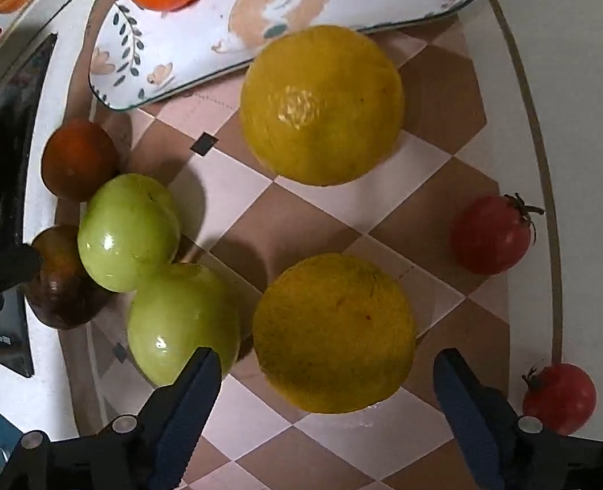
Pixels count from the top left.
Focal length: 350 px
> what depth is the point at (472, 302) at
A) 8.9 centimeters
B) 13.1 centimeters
B
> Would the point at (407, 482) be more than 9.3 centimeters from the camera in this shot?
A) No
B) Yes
B
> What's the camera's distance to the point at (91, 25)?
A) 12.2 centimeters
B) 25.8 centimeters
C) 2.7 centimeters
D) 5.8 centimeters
B
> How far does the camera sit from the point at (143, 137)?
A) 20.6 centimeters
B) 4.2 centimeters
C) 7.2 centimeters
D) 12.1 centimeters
A
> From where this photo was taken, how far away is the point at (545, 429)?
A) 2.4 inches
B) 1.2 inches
A
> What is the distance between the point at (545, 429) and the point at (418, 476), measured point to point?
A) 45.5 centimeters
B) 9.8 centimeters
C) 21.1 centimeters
B
